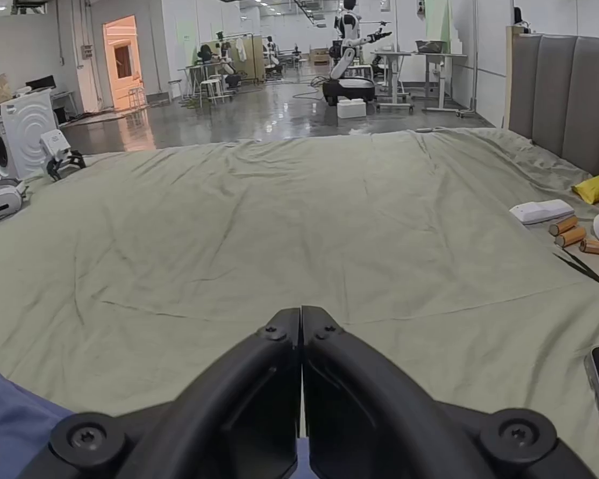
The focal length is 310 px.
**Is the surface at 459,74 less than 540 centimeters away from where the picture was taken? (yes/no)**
yes

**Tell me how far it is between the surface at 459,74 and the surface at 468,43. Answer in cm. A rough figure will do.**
52 centimeters

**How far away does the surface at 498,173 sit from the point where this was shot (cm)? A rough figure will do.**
62 centimeters

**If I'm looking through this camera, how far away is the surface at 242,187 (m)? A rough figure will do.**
0.69 meters

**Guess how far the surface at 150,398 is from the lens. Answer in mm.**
275 millimeters

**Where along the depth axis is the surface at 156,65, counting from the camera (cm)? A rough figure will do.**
564 centimeters

